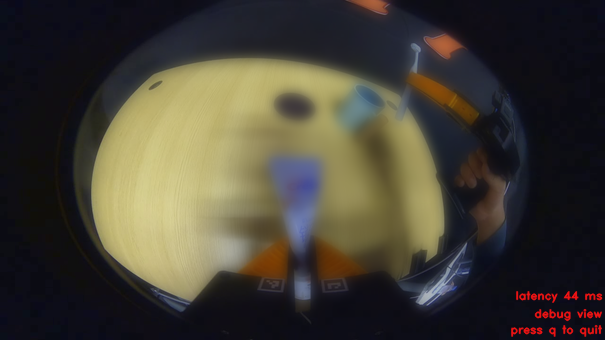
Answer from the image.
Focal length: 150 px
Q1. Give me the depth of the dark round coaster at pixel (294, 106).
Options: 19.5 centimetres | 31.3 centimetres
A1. 31.3 centimetres

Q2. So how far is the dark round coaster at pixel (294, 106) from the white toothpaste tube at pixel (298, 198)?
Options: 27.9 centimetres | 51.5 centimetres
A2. 27.9 centimetres

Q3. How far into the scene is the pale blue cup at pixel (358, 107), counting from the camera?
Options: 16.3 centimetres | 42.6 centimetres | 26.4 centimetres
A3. 26.4 centimetres

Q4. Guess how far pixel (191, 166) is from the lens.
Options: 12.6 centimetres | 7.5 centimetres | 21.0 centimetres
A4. 21.0 centimetres

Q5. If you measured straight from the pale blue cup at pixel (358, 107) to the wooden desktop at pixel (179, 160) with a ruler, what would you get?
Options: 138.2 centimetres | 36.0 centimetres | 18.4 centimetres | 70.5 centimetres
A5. 36.0 centimetres

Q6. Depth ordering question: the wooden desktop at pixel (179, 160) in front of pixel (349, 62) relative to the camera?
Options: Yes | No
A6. Yes

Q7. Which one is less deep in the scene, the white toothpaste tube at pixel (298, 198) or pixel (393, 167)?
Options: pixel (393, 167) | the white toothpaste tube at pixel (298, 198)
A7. the white toothpaste tube at pixel (298, 198)

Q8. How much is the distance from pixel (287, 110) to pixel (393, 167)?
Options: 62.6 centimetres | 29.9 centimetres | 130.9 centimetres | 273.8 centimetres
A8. 29.9 centimetres

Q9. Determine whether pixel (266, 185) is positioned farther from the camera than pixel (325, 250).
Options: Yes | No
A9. Yes

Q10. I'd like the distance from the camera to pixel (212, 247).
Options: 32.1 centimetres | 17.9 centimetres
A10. 17.9 centimetres

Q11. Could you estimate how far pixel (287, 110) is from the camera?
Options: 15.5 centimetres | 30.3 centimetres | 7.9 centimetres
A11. 30.3 centimetres

